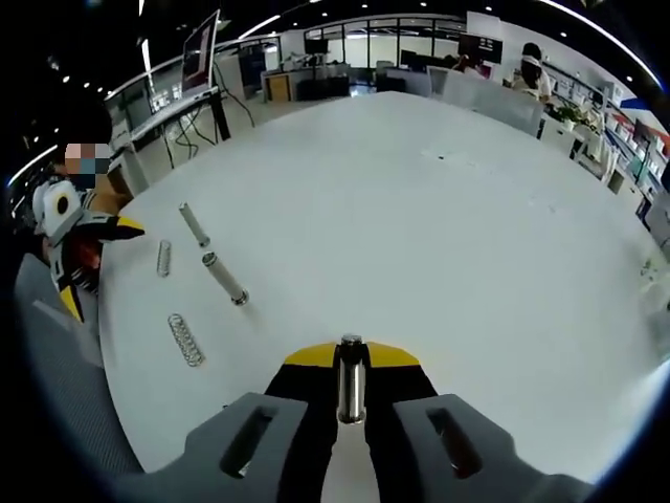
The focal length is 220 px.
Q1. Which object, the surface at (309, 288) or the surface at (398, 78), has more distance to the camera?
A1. The surface at (398, 78).

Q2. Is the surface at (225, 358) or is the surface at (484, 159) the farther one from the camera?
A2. The surface at (484, 159).

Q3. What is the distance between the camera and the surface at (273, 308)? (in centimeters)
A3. Roughly 17.5 cm.

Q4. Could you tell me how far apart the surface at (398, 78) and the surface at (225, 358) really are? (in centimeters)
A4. Roughly 451.9 cm.

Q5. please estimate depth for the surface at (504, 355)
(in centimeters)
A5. Roughly 12.9 cm.

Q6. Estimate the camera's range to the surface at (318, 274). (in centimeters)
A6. Roughly 19.7 cm.

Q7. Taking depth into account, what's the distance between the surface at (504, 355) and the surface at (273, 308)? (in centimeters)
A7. Roughly 19.7 cm.

